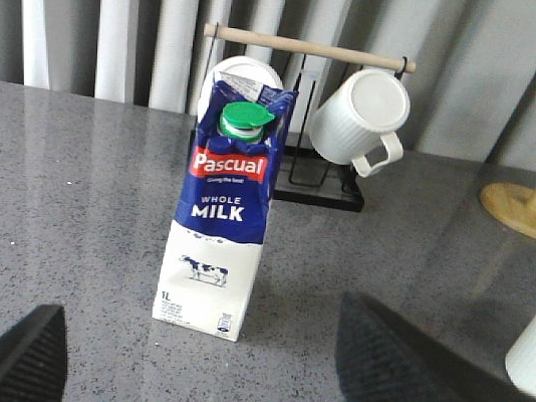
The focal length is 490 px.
To reach the cup, does the cream handle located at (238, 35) need to go left or right, judging by the image?
right

Does the cup come in narrower than 0.17 m? (Y/N)
Y

The cup won't move. To reach it, does the cream handle go up or down in the image?
down

